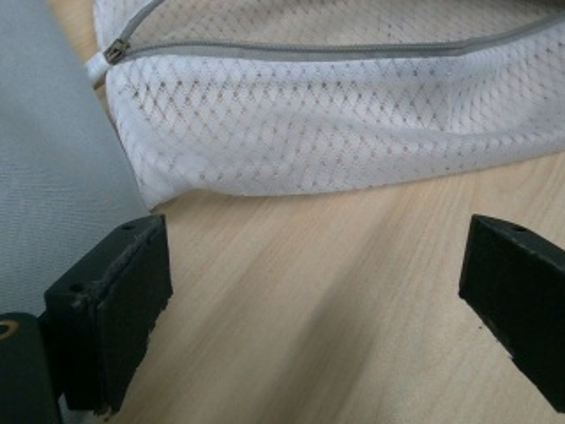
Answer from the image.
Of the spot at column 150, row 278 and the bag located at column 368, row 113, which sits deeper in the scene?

The bag located at column 368, row 113.

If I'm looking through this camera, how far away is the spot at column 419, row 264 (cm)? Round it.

Approx. 14 centimetres.

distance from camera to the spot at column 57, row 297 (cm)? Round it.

Approx. 6 centimetres.

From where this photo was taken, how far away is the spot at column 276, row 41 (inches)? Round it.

Approx. 7 inches.

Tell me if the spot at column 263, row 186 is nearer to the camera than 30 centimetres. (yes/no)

Yes.

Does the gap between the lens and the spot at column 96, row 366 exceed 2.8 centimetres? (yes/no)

Yes.

